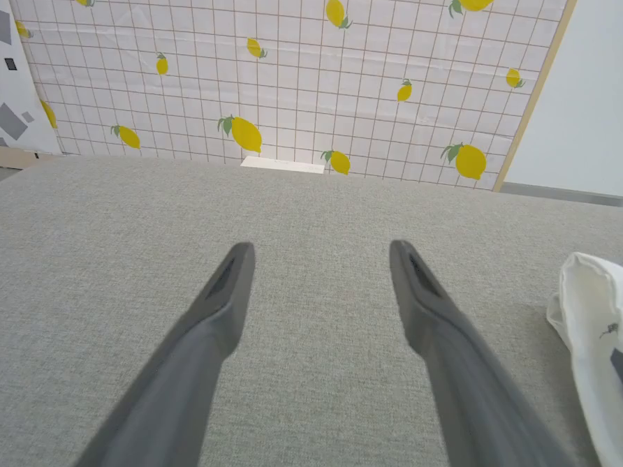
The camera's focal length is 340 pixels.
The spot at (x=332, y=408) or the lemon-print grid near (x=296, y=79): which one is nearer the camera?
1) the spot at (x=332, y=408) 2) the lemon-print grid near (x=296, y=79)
1
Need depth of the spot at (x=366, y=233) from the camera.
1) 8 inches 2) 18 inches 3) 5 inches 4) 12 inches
4
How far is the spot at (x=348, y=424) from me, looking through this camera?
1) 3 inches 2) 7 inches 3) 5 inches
2
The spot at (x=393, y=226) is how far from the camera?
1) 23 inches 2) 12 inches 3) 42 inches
2
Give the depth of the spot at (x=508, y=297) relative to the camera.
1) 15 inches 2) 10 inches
2
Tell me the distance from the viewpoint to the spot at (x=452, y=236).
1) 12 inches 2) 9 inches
1
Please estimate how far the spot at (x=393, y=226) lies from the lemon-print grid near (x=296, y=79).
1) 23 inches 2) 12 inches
1
